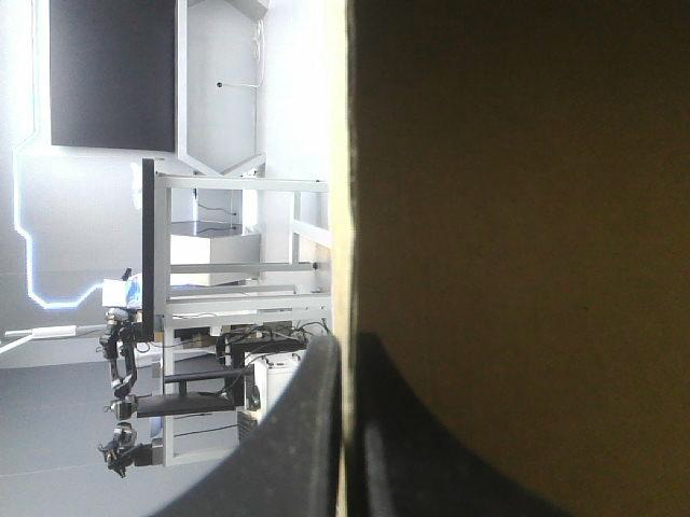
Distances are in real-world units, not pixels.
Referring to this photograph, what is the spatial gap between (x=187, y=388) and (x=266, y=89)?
279.7 centimetres

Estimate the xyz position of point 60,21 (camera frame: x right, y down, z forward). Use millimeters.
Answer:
(-2195, -1661, 4230)

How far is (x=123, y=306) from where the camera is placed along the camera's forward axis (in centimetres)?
237.7

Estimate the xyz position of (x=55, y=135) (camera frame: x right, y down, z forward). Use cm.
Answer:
(-233.2, -79.5, 440.7)

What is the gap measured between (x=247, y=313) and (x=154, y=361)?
56.4 centimetres

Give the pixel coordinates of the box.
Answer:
[519,269]

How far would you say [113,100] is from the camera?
4.432m

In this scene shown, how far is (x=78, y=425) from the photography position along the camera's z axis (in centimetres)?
406.1

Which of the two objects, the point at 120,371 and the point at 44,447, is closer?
the point at 120,371

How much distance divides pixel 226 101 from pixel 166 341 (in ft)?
9.052

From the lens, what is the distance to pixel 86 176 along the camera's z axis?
14.967 feet

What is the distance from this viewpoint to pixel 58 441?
12.650 feet

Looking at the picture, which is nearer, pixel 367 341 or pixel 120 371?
pixel 367 341

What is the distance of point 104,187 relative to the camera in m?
4.611

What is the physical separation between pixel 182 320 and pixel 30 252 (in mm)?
2932

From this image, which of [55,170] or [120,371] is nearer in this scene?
[120,371]

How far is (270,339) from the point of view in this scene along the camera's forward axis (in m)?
2.769

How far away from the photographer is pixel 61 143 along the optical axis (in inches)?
174.45
